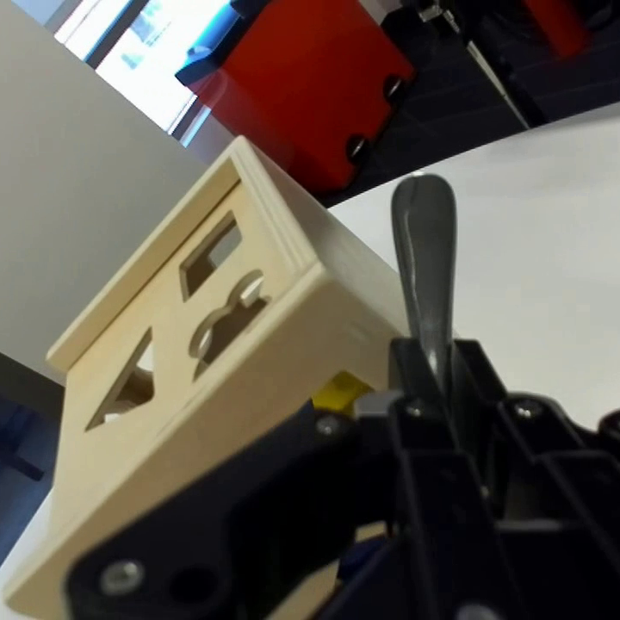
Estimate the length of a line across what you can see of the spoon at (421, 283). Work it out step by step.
Actual size ~ 1.4 cm
Edges: (401, 283), (454, 283)
Apparent size = 454 - 401 = 53 px
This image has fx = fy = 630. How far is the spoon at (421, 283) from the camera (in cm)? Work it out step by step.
Distance from the camera = focal length * actual size / apparent size = 630 * 1.4 / 53 = 16.6 cm
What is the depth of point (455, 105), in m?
1.888
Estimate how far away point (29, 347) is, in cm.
149.7
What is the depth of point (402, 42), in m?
2.415
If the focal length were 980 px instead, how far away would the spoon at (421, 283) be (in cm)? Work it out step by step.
Distance from the camera = focal length * actual size / apparent size = 980 * 1.4 / 53 = 25.9 cm
